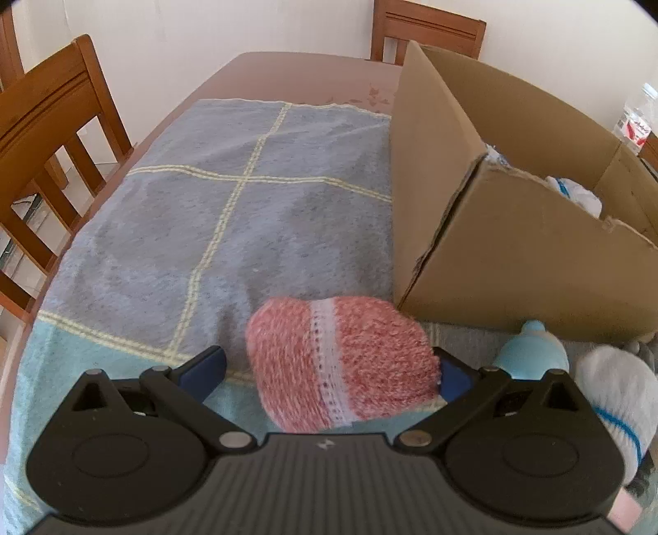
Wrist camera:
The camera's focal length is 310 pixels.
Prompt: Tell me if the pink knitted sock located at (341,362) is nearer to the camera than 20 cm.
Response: yes

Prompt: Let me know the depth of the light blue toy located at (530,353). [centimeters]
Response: 12.3 cm

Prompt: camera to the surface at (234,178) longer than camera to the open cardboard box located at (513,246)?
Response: yes

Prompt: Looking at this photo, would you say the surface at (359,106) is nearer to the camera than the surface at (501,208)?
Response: no

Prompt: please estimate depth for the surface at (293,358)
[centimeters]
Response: 12.4 cm

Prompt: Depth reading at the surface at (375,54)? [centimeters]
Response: 77.1 cm

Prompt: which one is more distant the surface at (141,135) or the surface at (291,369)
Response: the surface at (141,135)

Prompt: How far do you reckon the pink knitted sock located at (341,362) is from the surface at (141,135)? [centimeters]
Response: 149.9 cm

